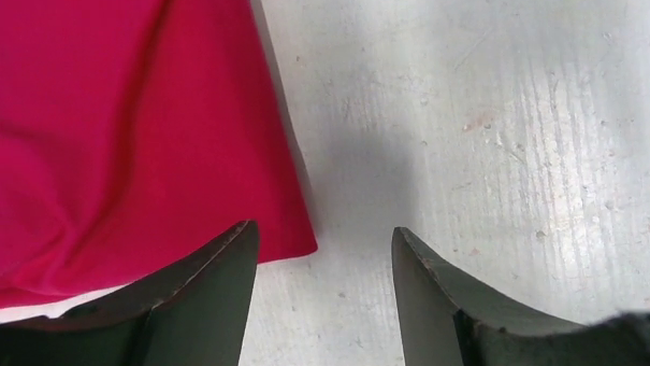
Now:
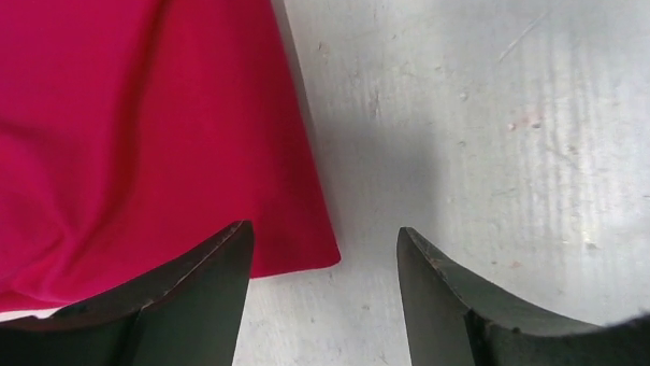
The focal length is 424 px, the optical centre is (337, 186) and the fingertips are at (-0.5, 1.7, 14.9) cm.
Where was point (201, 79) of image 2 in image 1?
[194, 89]
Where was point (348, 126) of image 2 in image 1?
[323, 129]
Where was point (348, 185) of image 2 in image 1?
[324, 183]
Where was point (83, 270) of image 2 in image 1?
[82, 263]
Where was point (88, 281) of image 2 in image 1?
[89, 274]
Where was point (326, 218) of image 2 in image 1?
[305, 213]
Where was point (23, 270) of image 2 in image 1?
[24, 265]
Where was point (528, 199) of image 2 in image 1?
[483, 192]
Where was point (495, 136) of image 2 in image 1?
[453, 136]
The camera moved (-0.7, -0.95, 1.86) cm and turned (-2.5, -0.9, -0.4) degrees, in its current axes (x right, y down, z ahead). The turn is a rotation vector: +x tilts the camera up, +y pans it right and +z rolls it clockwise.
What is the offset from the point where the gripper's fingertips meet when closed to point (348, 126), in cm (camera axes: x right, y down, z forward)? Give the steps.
Same point in image 1: (323, 129)
Lens distortion: small
Corrected for the turn = (323, 129) rotated by (2.5, 0.9, 0.4) degrees = (330, 110)
Shift in x = 330 - 348 = -18 px
Pixels from centre = 330 - 337 = -7 px
Depth = (focal length · move right - pixels from centre · move ahead) / shift = (424 · (-0.7) - (-7) · 1.86) / (-18) = (-296.8 - (-13.02)) / (-18) = -283.78 / (-18) = 15.8 cm
Right of the camera = (x - centre x) · depth / focal length = (348 - 337) · 15.8 / 424 = 0.4 cm
Down from the camera = (y - centre y) · depth / focal length = (126 - 186) · 15.8 / 424 = -2.2 cm
Offset = (right, down, depth) - fingertips = (0.4, -2.2, 15.8) - (-0.5, 1.7, 14.9) = (0.9, -3.9, 0.9) cm
Would the fingertips close on that exact spot? no
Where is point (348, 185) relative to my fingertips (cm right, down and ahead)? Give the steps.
Same point in image 1: (324, 183)
Lens distortion: small
Corrected for the turn = (324, 183) rotated by (2.5, 0.9, 0.4) degrees = (331, 164)
Shift in y = 164 - 185 = -21 px
Pixels from centre = 164 - 186 = -22 px
Depth = (focal length · move down - pixels from centre · move ahead) / shift = (424 · (-0.95) - (-22) · 1.86) / (-21) = (-402.8 - (-40.92)) / (-21) = -361.88 / (-21) = 17.2 cm
Right of the camera = (x - centre x) · depth / focal length = (348 - 337) · 17.2 / 424 = 0.4 cm
Down from the camera = (y - centre y) · depth / focal length = (185 - 186) · 17.2 / 424 = 0.0 cm
Offset = (right, down, depth) - fingertips = (0.4, 0.0, 17.2) - (-0.5, 1.7, 14.9) = (0.9, -1.7, 2.3) cm
Would the fingertips close on that exact spot? no
